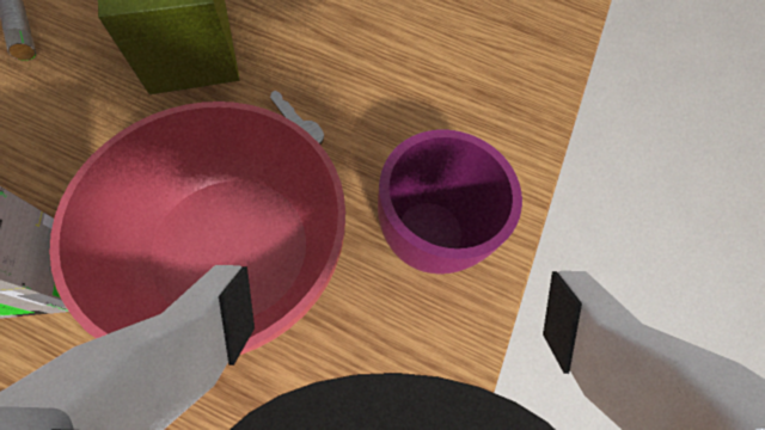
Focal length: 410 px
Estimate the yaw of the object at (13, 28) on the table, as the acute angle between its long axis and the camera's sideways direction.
63 degrees
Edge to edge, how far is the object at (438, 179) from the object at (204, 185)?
0.016 m
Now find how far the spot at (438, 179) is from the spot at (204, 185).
0.138 m
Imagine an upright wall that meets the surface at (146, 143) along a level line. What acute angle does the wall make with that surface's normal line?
82 degrees
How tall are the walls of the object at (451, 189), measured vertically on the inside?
0.054 m
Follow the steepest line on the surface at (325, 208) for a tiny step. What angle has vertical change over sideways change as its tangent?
65 degrees
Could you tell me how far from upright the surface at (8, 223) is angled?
0 degrees
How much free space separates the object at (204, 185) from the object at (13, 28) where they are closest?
0.134 m
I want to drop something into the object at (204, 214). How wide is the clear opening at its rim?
0.122 m
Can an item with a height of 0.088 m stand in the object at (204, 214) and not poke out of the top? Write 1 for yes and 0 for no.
0
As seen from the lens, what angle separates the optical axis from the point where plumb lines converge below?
24 degrees
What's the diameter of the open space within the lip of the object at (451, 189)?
0.059 m
